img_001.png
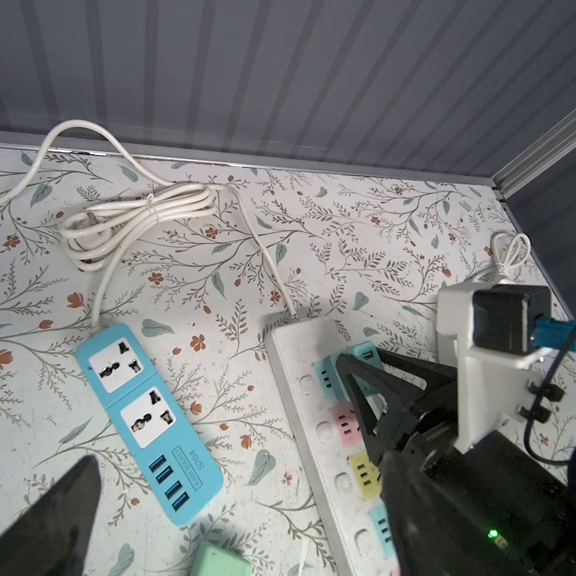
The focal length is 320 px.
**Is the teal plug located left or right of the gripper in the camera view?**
left

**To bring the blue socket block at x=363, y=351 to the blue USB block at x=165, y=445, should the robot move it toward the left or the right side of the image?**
left

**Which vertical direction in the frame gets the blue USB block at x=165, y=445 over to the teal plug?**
down

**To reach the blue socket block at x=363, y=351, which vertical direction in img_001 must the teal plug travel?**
up

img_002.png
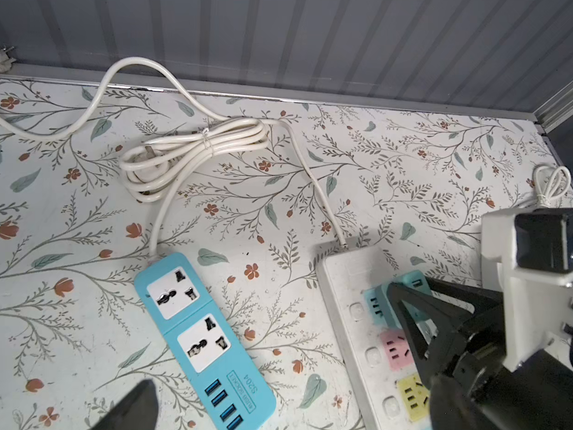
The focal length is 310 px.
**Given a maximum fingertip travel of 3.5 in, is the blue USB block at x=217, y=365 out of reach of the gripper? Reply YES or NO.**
YES

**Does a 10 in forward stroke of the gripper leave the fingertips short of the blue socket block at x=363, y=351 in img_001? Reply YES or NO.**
NO

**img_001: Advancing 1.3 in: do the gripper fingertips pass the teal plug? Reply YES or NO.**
NO

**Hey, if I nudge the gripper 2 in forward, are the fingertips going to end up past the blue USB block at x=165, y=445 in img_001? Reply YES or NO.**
NO

